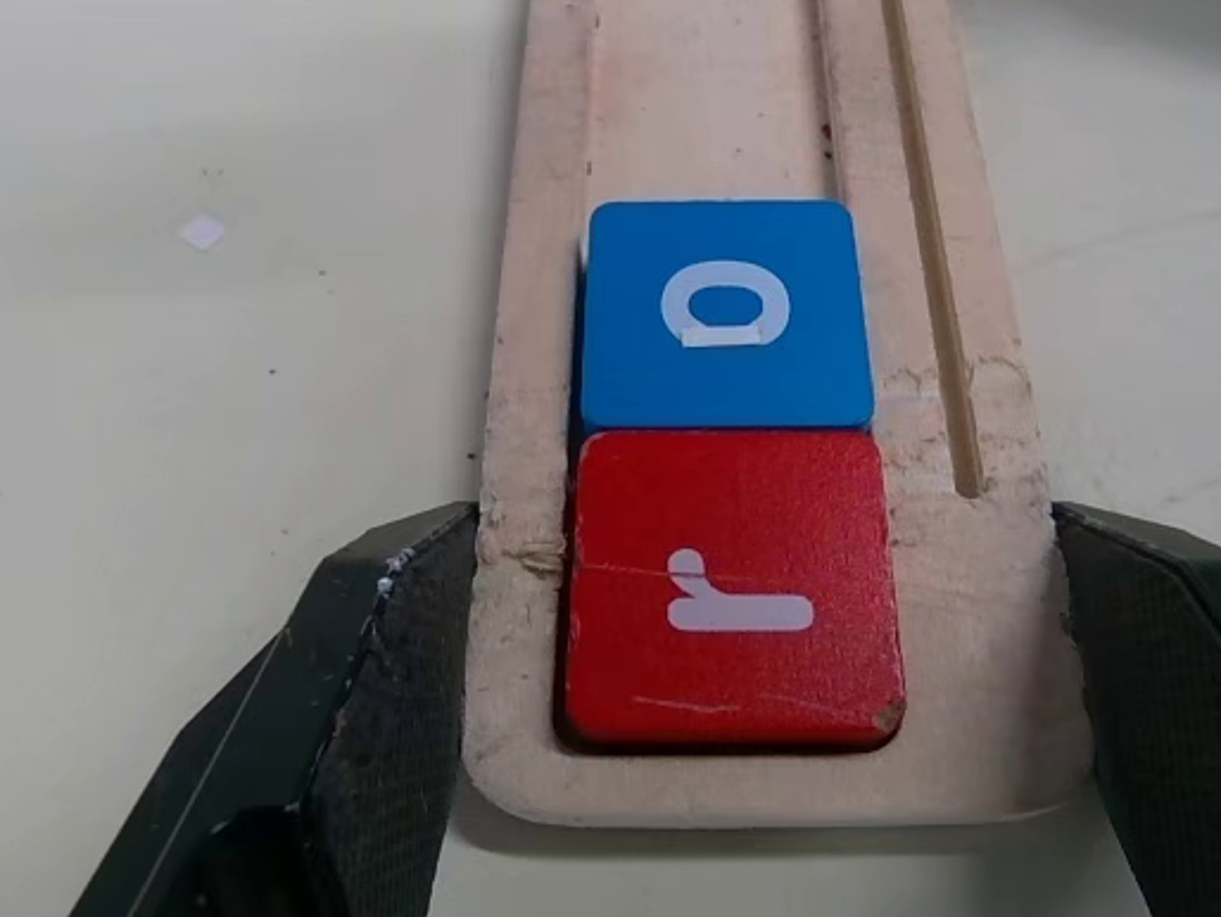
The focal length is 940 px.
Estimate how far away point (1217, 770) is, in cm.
7.0
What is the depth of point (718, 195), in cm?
12.5
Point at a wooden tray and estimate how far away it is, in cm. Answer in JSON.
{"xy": [735, 46], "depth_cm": 13.8}
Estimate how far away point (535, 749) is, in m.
0.087
